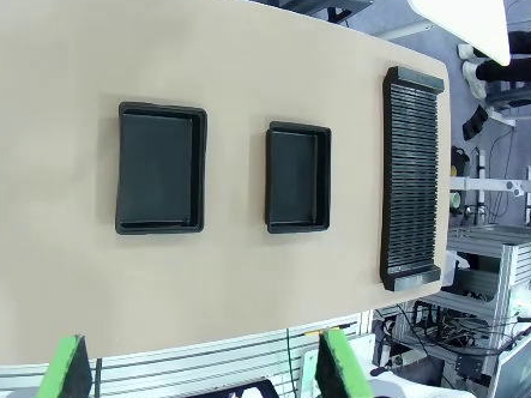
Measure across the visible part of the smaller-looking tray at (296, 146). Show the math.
Physical size ≈ 18.8 cm
Edge pixels: (297, 232), (299, 125)
Size in the image = √((299 - 297)² + (232 - 125)²) = 107 px
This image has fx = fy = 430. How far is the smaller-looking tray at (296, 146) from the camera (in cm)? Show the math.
Depth = focal length · physical size / size in the image = 430 · 18.8 / 107 = 75.6 cm
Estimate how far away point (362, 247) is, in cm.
86.0
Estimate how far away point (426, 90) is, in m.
0.88
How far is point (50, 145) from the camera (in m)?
0.58
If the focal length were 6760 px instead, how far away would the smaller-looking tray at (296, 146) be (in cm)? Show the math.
Depth = focal length · physical size / size in the image = 6760 · 18.8 / 107 = 1187.7 cm
